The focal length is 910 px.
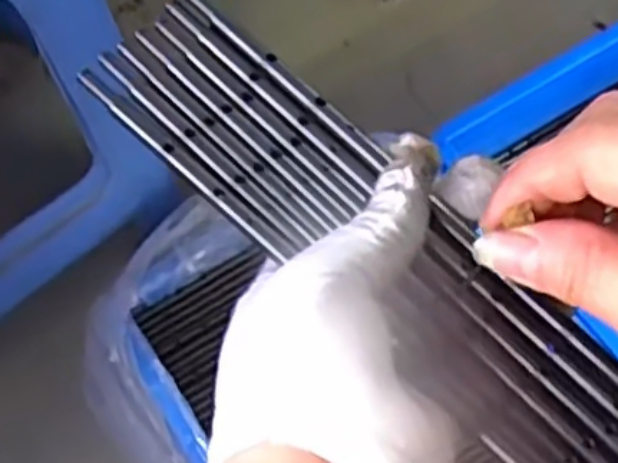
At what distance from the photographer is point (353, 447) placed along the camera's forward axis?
23.7 centimetres

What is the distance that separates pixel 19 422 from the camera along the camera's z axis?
79.4cm

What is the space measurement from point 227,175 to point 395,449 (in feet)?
0.37

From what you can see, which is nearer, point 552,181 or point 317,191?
point 552,181

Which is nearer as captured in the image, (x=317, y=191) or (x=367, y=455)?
(x=367, y=455)

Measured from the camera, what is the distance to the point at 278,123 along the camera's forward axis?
314 mm

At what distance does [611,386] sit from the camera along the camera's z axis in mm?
290

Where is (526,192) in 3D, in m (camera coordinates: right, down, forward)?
(0.062, -0.011, 0.260)

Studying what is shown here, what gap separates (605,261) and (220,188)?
12.5 centimetres

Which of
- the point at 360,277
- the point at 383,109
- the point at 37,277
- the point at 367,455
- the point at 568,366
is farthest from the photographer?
the point at 383,109

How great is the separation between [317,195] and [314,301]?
6.1 cm

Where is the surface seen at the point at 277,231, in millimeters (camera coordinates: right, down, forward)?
(-10, 0, 298)

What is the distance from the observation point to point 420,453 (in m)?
0.25

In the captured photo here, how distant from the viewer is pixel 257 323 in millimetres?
262

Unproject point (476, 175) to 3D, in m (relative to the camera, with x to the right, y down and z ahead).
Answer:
(0.055, -0.018, 0.303)

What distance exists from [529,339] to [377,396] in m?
0.07

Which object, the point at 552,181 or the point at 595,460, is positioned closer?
the point at 552,181

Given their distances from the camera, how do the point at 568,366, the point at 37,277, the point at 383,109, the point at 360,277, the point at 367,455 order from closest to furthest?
1. the point at 367,455
2. the point at 360,277
3. the point at 568,366
4. the point at 37,277
5. the point at 383,109

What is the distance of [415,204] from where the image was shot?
28.7cm

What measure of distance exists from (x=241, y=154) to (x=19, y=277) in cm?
47.7

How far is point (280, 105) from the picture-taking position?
315 mm

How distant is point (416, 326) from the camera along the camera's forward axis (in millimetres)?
294

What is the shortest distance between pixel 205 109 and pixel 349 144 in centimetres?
5.1
